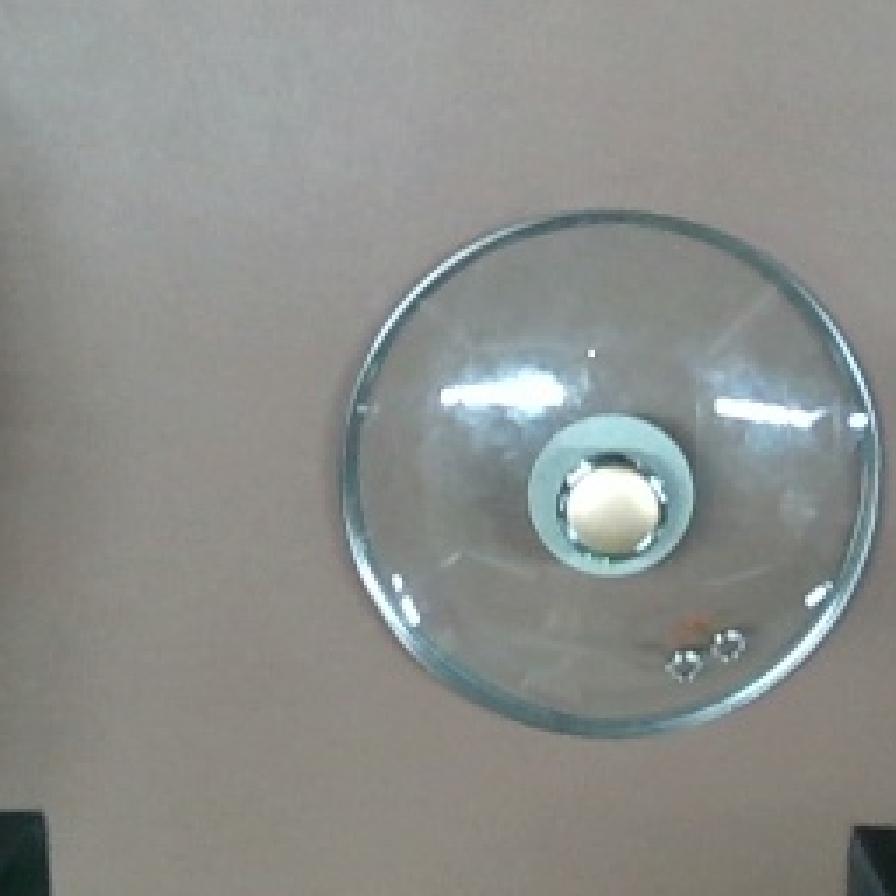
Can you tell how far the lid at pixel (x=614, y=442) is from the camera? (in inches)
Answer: Its depth is about 22.4 inches.
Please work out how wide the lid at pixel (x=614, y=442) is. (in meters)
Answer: Just about 0.240 meters.
